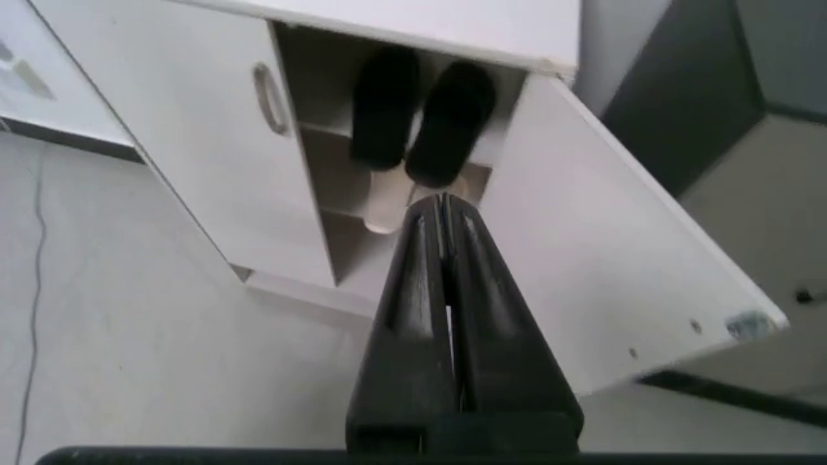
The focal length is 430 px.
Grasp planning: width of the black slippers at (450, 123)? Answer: roughly 9 centimetres
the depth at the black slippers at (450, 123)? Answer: roughly 66 centimetres
